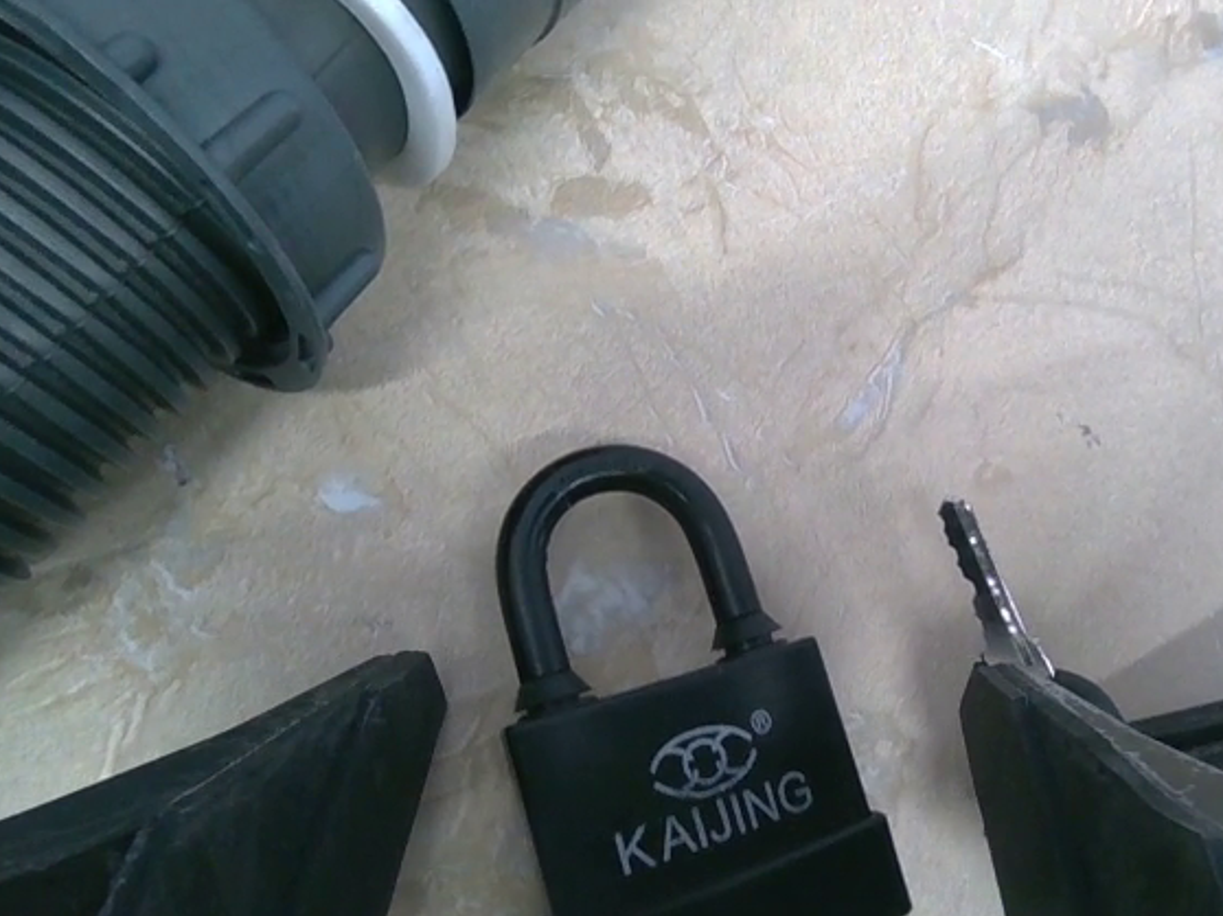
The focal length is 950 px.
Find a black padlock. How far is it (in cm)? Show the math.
Position in the image: (711, 836)
Endpoints: (515, 770), (826, 677)
Span in the image = √((826 − 515)² + (770 − 677)²) = 325 px
True span ≈ 5.1 cm
Distance = focal length × true span / span in the image = 950 × 5.1 / 325 = 14.9 cm
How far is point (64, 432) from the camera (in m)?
0.112
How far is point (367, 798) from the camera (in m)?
0.120
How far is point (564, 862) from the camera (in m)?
0.137
